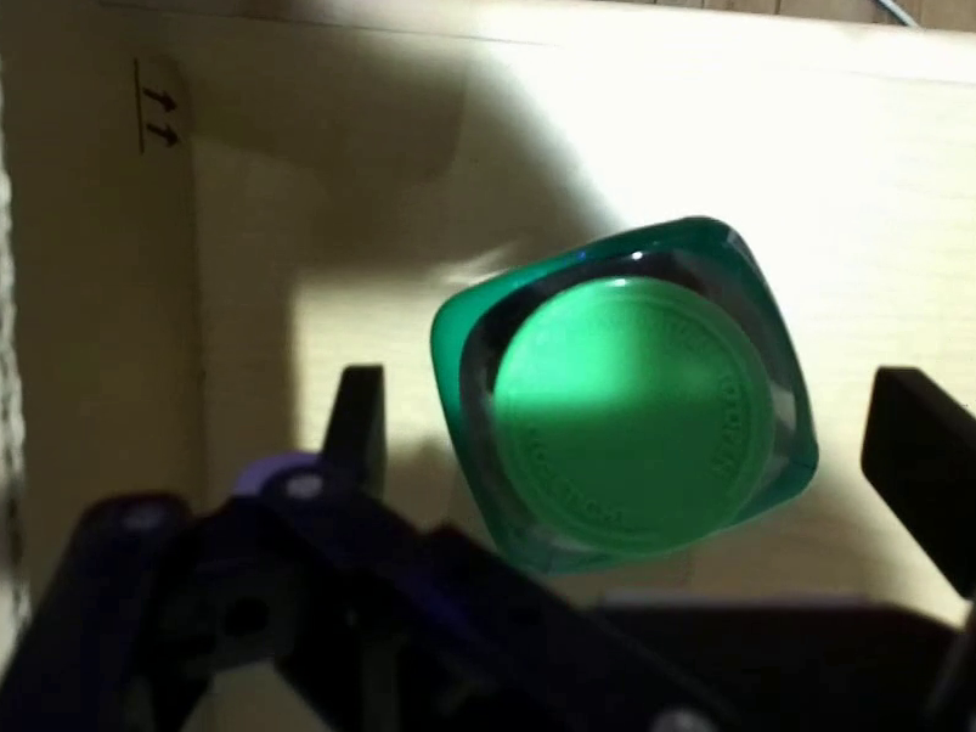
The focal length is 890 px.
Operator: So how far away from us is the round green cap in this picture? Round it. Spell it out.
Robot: eighteen centimetres
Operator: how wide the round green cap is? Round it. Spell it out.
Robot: five centimetres
